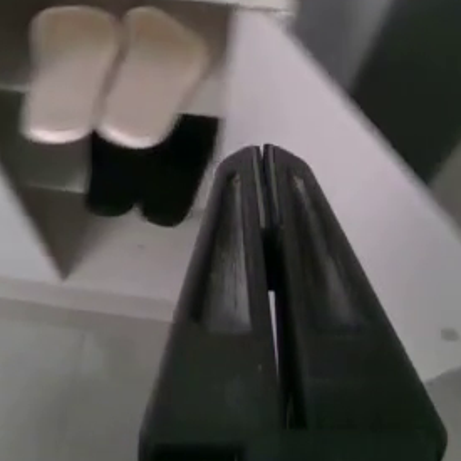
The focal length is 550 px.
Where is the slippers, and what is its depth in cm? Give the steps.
Pixel: (146, 82)
Edge pixels: (118, 72), (193, 90)
Apparent span = √((193 - 118)² + (90 - 72)²) = 77 px
Physical span ≈ 8.7 cm
Depth = focal length × physical span / apparent span = 550 × 8.7 / 77 = 62.1 cm
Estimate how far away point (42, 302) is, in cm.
115.4
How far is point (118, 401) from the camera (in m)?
1.079
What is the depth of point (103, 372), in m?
1.099
